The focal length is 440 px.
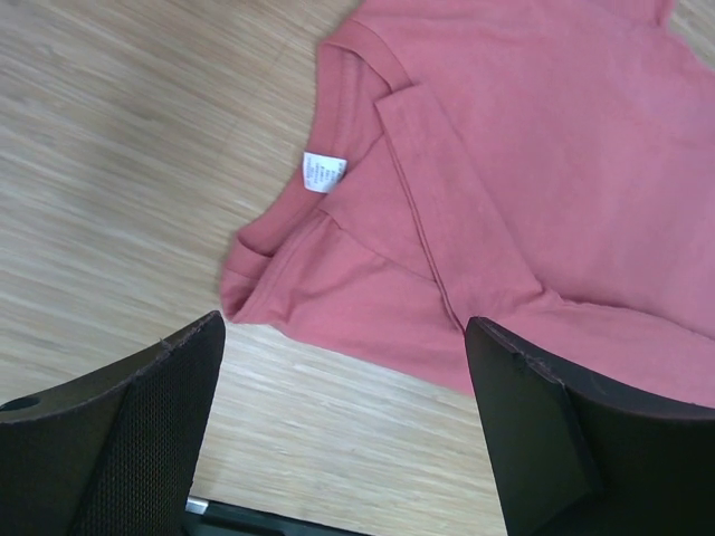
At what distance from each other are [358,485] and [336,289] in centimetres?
16.8

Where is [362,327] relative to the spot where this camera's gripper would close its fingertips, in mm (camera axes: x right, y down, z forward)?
(6, 26, 191)

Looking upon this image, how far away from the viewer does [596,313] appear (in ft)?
1.32

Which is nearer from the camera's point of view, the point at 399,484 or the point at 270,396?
the point at 270,396

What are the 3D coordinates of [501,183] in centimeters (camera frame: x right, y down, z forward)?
(11.8, -7.2, 36.2)

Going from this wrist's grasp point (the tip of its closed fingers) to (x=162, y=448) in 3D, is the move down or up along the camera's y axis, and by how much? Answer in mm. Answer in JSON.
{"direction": "down", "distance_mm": 23}

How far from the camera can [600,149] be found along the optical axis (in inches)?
15.07

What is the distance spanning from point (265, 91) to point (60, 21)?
5.00 inches

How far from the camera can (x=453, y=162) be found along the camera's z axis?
0.35m

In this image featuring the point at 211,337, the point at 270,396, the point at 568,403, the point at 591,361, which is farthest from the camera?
the point at 591,361

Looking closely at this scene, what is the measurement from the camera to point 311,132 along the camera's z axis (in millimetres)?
316

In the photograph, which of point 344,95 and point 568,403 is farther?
point 344,95

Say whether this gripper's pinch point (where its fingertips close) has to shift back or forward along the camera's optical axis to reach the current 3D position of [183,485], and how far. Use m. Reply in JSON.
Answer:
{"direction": "back", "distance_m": 0.037}

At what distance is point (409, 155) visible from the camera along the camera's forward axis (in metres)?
0.34

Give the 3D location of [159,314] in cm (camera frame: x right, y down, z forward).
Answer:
(-13.8, 3.0, 30.3)

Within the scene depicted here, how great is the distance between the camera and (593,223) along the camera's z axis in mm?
390

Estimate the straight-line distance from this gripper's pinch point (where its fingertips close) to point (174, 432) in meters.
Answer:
0.06

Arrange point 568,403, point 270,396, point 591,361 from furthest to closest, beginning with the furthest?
point 591,361
point 270,396
point 568,403

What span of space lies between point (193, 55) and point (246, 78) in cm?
3.6

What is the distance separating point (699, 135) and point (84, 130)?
519 millimetres

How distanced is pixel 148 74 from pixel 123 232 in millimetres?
105

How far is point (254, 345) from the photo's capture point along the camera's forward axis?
1.063 ft

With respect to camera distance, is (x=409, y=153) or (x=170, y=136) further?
(x=409, y=153)

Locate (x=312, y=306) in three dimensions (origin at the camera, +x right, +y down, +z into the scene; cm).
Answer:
(-3.3, 2.6, 31.8)

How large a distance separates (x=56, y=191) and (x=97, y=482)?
0.27m

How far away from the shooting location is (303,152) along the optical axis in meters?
0.32

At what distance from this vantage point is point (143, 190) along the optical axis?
29.1 centimetres
